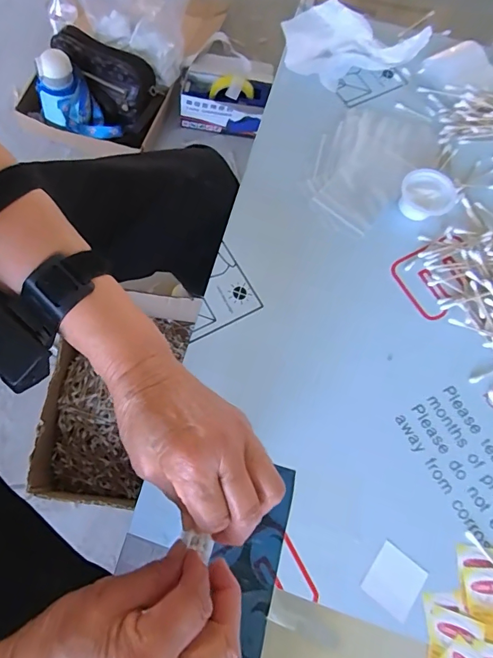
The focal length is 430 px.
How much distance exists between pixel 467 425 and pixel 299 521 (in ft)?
0.585

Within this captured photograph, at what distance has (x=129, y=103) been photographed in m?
0.898

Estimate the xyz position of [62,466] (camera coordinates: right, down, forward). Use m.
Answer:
(-0.327, 0.235, 0.715)

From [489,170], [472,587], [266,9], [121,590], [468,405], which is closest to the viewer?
[121,590]

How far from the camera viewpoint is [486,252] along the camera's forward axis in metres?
0.475

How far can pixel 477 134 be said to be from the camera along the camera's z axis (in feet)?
1.728

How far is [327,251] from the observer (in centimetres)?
46.0

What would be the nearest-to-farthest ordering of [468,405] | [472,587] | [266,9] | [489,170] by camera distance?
[472,587] → [468,405] → [489,170] → [266,9]

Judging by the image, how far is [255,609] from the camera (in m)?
0.358

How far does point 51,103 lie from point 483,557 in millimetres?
1010

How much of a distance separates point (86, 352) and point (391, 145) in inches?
16.96

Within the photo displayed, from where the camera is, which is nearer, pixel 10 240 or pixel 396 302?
pixel 10 240

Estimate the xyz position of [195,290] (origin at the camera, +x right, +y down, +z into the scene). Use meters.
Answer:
(-0.097, -0.072, 0.736)

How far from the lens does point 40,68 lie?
30.72 inches

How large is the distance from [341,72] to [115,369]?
1.572ft

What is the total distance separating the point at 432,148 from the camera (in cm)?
51.4

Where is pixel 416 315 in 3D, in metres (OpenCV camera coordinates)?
(0.161, -0.017, 0.457)

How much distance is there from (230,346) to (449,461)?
217 millimetres

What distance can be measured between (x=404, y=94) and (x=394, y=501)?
46.2 cm

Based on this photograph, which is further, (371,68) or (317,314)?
(371,68)

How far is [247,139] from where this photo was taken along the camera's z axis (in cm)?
104.5

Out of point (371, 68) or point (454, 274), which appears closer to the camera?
point (454, 274)

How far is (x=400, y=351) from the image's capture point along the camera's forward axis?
44.2 cm
